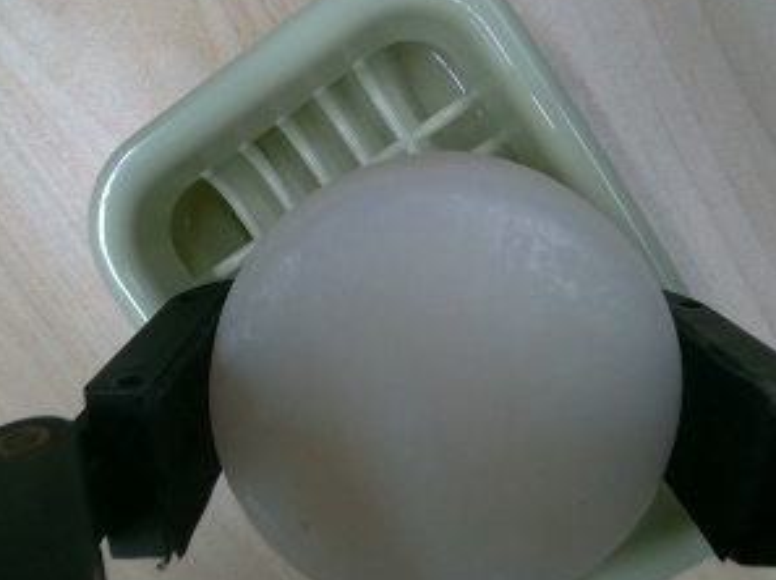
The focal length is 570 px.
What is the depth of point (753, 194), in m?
0.120
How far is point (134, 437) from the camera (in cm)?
6.6
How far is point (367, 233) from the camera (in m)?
0.072
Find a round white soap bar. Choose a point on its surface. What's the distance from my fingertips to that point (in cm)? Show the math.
Where the fingertips would meet: pixel (417, 307), depth: about 11.2 cm
Round white soap bar: pixel (448, 361), depth: about 7.2 cm
Forward = object depth - fingertip depth = 7.2 - 11.2 = -4.0 cm
Right of the fingertips: about 0.1 cm
Down from the fingertips: about 0.5 cm
Distance = sqrt(forward^2 + right^2 + down^2) = sqrt((-4.0)^2 + 0.1^2 + 0.5^2) = 4.0 cm
